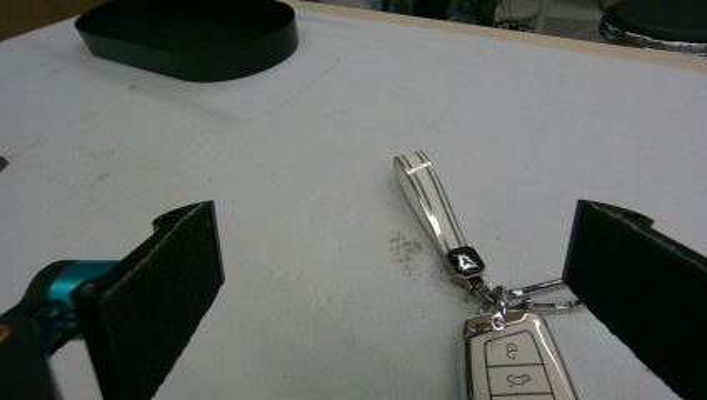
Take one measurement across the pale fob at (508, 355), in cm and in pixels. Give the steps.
Real span ≈ 3.7 cm
Edge pixels: (462, 355), (559, 355)
Span in the image = 559 - 462 = 97 px
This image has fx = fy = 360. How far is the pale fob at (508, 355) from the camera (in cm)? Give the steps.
Depth = focal length · real span / span in the image = 360 · 3.7 / 97 = 13.7 cm
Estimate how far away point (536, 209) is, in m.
0.209
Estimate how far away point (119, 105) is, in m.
0.336
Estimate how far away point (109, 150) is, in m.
0.284
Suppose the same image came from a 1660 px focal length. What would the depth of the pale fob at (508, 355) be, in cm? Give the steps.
Depth = focal length · real span / span in the image = 1660 · 3.7 / 97 = 63.3 cm
